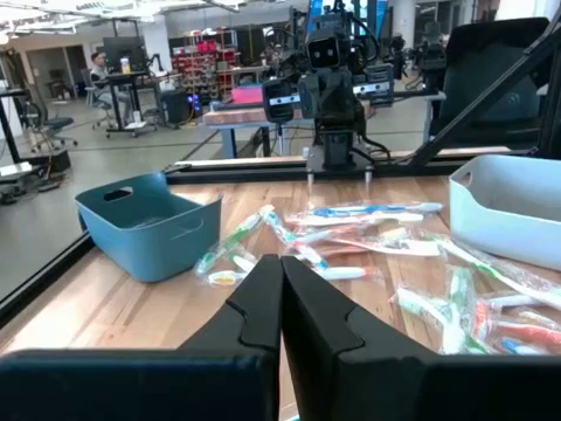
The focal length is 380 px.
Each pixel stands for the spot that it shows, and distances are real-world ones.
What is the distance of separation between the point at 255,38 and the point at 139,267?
5093 millimetres

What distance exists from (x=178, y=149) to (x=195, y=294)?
181.36 inches

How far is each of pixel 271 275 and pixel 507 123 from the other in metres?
2.573

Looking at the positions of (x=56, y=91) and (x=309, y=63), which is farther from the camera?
(x=56, y=91)

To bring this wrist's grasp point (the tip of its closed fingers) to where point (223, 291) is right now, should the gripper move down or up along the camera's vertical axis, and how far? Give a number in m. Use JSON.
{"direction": "down", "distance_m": 0.071}

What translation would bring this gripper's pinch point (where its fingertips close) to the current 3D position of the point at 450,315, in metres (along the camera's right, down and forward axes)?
(0.151, 0.074, 0.241)

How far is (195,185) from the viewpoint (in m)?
0.781

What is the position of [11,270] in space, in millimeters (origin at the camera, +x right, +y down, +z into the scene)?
(-1757, 393, 2301)

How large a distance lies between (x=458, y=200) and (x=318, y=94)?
246 millimetres

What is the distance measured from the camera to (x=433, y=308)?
36.7 centimetres

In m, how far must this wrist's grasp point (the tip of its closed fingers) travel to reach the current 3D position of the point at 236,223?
0.485

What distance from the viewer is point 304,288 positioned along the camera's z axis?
3.27 inches

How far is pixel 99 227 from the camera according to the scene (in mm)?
471

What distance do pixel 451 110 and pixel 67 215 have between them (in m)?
2.994

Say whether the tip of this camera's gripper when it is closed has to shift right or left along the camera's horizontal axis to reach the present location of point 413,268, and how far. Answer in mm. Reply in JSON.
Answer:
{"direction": "right", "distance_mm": 149}

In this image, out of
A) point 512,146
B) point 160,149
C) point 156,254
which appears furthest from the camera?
point 160,149

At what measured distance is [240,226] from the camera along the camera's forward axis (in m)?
0.565

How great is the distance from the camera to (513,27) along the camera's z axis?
2.309m

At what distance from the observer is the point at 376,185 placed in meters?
0.702

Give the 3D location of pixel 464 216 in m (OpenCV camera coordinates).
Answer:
(0.213, 0.008, 0.460)

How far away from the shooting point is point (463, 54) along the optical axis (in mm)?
2186

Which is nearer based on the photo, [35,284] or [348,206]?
[35,284]

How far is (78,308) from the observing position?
1.330ft

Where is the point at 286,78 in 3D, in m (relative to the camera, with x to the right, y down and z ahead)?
(0.009, -0.202, 0.586)

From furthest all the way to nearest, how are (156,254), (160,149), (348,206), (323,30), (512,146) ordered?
(160,149) → (512,146) → (348,206) → (323,30) → (156,254)

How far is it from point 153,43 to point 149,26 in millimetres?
227

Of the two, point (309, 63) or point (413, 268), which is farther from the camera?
point (309, 63)
